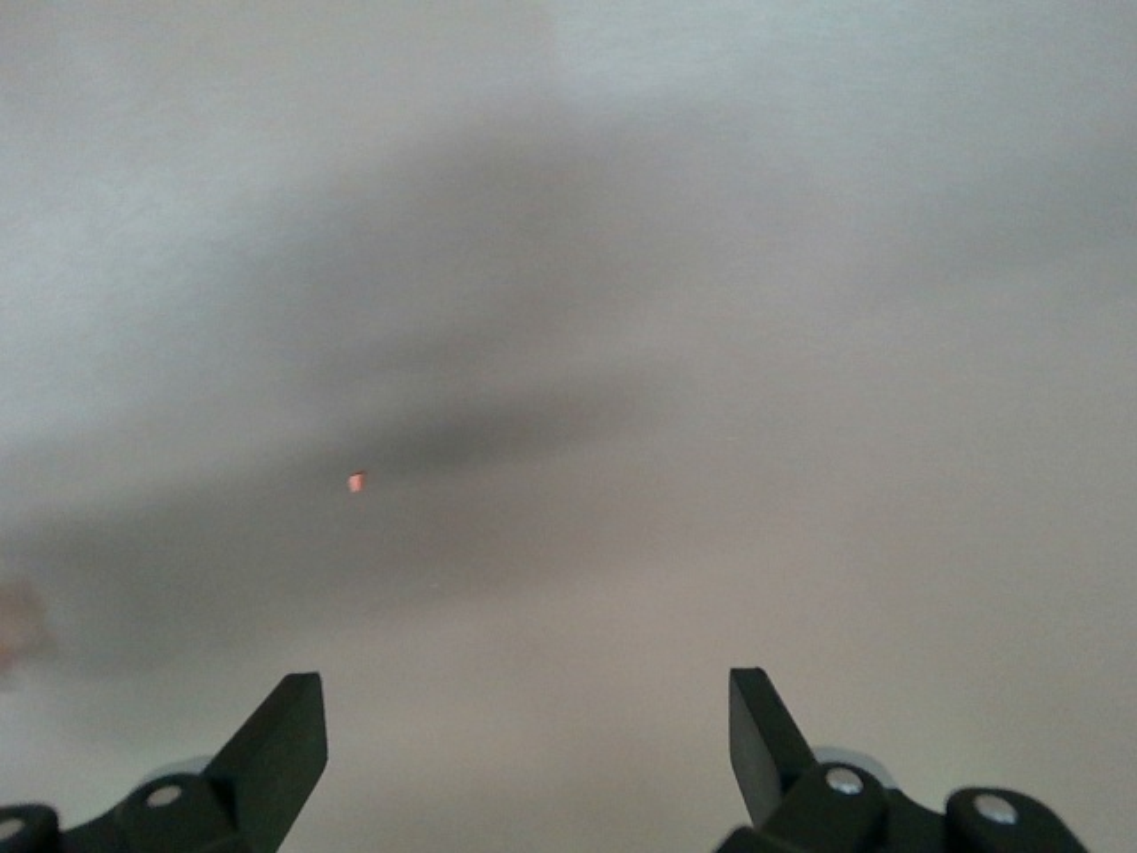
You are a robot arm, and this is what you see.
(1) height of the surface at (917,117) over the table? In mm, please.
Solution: 0 mm
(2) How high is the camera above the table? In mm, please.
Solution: 336 mm
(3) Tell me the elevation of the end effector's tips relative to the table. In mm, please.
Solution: 219 mm
